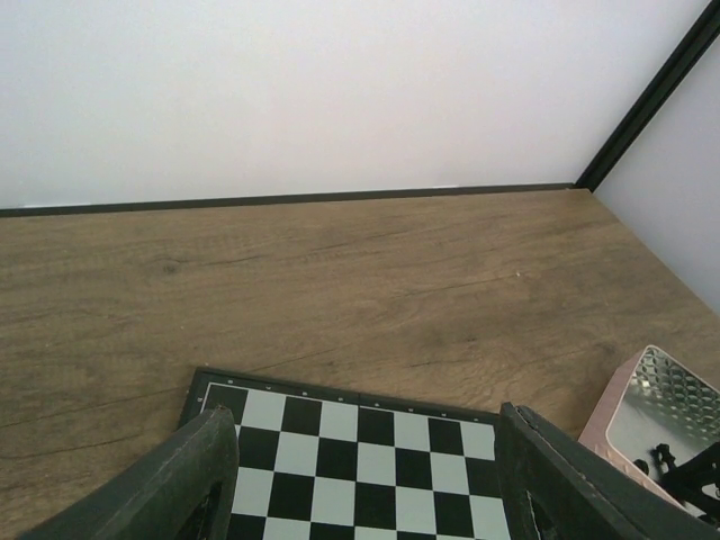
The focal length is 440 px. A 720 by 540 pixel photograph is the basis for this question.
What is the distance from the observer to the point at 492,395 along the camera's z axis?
451 millimetres

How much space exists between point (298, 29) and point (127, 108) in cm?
19.2

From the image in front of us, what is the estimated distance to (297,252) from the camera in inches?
20.38

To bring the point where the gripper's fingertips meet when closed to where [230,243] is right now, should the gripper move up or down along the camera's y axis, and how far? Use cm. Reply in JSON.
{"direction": "up", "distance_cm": 6.9}

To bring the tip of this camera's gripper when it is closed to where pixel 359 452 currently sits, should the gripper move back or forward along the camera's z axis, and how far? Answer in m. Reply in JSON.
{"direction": "forward", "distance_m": 0.263}

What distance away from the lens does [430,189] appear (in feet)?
2.344

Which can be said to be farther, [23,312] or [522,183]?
[522,183]

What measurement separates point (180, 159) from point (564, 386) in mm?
505

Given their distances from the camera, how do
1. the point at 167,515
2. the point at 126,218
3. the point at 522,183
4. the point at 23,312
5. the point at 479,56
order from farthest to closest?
1. the point at 522,183
2. the point at 479,56
3. the point at 126,218
4. the point at 23,312
5. the point at 167,515

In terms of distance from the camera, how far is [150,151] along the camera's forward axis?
1.598ft

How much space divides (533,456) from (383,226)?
1.717 ft

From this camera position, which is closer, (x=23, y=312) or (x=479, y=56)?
(x=23, y=312)

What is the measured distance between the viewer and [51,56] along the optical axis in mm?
386

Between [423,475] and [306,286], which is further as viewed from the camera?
[306,286]

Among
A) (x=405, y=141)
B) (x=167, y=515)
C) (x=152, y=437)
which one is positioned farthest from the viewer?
(x=405, y=141)

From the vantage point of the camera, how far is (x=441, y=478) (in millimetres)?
361

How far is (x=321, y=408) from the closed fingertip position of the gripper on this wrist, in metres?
0.295

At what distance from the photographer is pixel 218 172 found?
21.34 inches

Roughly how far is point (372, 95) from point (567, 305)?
14.50 inches

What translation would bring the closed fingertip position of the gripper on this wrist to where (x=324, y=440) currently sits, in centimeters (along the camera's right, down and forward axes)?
(-3.3, 10.1, 26.3)

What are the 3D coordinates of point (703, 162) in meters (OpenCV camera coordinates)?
(0.541, -0.178, 0.695)

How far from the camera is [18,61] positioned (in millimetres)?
380

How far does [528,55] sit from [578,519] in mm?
652

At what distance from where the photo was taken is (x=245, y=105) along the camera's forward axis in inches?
19.30

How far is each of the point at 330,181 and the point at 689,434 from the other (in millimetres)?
532

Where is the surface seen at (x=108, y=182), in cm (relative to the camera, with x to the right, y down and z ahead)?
(-29.1, -10.3, 49.6)

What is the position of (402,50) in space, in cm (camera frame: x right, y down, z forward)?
(4.4, -26.2, 51.3)
